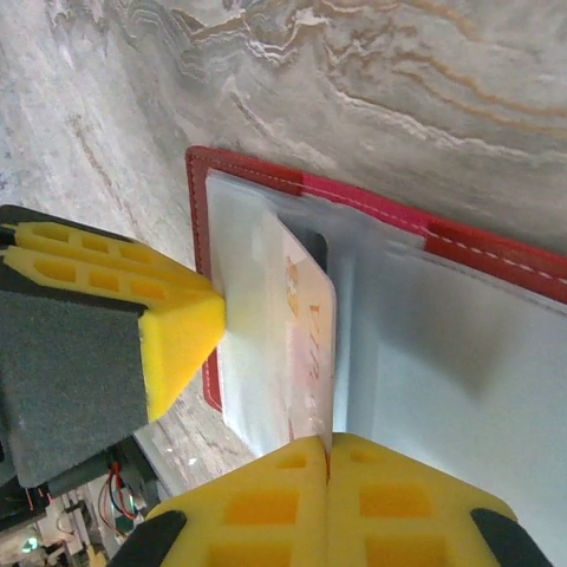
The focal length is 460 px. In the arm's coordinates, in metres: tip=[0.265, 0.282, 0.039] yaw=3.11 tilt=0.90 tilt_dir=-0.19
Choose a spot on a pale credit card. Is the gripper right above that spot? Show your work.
Pale credit card: at (312, 337)
Spot straight below the gripper: (400, 418)
Offset right in the picture: about -0.013 m
Offset up in the picture: about 0.022 m
Picture right, in the arm's axes = (cos(yaw), sin(yaw)) = (cos(3.11), sin(3.11)) = (-1.000, 0.032)
Picture up, in the arm's axes = (-sin(yaw), cos(yaw)) = (-0.032, -1.000)
Move = offset right * picture right + offset up * picture up = -0.013 * (-1.000, 0.032) + 0.022 * (-0.032, -1.000) = (0.012, -0.022) m
New position = tip + move = (0.265, 0.282) + (0.012, -0.022) = (0.277, 0.260) m
Length of the move = sqrt(0.012^2 + (-0.022)^2) = 0.025 m
Lined up (within 0.02 m)? 0.025 >= 0.02, so no
